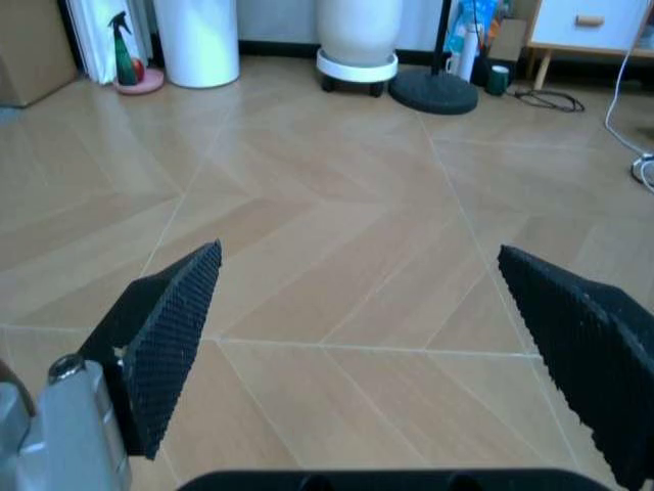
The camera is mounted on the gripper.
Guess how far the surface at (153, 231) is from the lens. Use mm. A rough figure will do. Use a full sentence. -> The surface at (153, 231) is at a depth of 830 millimeters.
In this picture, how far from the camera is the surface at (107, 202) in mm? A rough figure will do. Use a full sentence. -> The range from the camera to the surface at (107, 202) is 905 millimeters.
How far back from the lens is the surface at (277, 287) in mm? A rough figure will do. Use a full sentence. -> Along the camera's viewing axis, the surface at (277, 287) is 722 millimeters out.
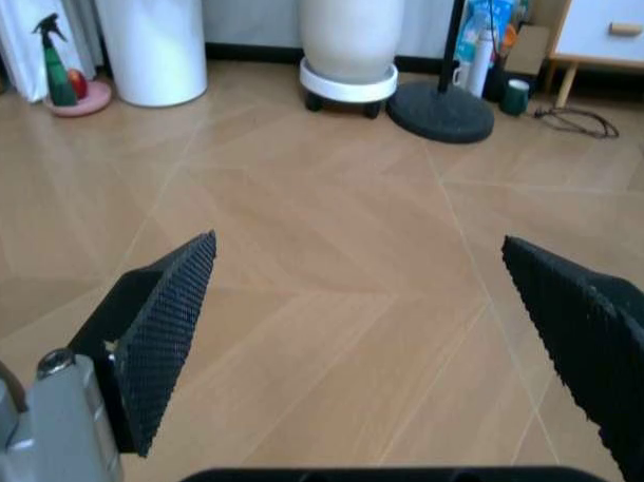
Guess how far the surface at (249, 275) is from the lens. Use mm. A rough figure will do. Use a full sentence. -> The surface at (249, 275) is at a depth of 739 millimeters.
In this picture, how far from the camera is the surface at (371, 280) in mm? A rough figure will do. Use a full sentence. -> The range from the camera to the surface at (371, 280) is 749 millimeters.
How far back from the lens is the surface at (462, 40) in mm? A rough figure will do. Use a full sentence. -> Along the camera's viewing axis, the surface at (462, 40) is 1536 millimeters out.
